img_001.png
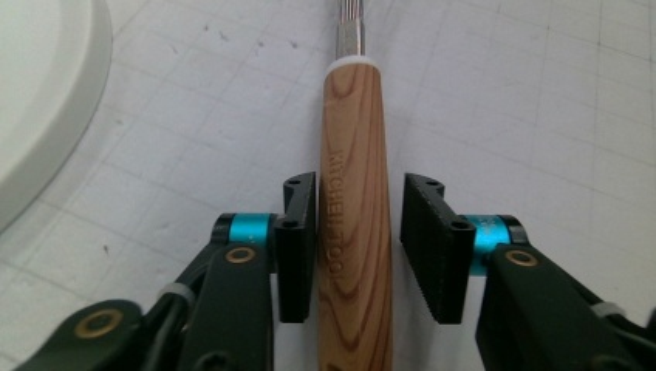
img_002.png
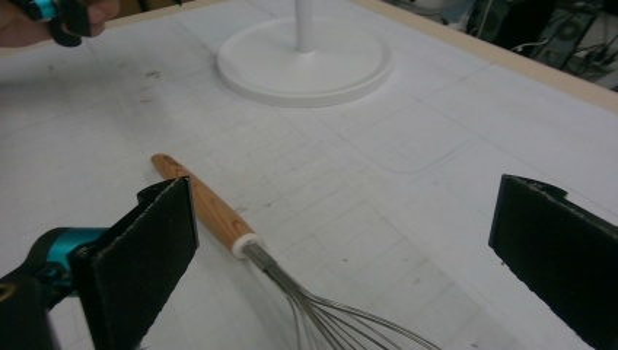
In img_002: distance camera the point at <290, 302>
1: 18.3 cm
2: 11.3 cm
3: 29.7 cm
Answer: 1
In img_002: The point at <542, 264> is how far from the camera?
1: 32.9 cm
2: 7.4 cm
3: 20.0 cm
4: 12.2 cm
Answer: 2
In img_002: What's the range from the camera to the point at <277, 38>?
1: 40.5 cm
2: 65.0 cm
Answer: 1
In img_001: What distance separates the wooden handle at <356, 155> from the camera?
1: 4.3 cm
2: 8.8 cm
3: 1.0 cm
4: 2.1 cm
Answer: 2
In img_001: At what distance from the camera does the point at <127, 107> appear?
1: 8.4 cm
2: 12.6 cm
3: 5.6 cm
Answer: 2
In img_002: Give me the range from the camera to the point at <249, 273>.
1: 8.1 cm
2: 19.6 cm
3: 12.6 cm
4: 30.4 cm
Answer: 2
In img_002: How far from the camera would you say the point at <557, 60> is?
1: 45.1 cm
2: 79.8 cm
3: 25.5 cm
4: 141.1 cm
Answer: 4
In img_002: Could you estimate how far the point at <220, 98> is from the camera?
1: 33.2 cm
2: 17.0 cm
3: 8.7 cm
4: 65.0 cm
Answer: 1
